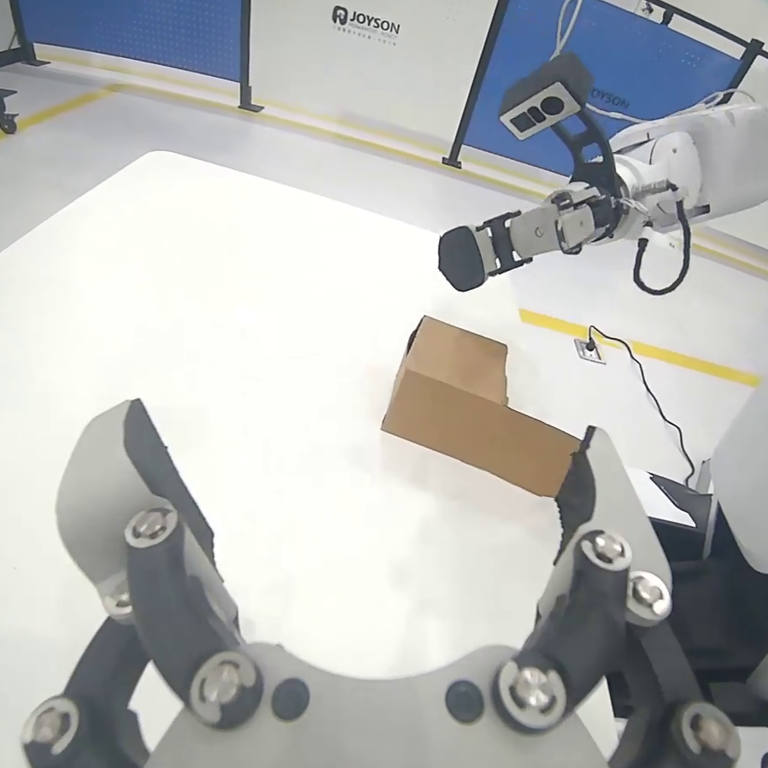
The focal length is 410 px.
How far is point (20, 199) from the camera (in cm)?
149.3
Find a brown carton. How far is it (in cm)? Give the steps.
Position in the image: (448, 403)
Opposite edges: (465, 462), (505, 366)
Size in the image = √((505 - 465)² + (462 - 366)²) = 104 px
Actual size ≈ 9.2 cm
Distance = focal length × actual size / size in the image = 410 × 9.2 / 104 = 36.3 cm
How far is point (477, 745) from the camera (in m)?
0.053
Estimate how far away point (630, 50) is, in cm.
220.3
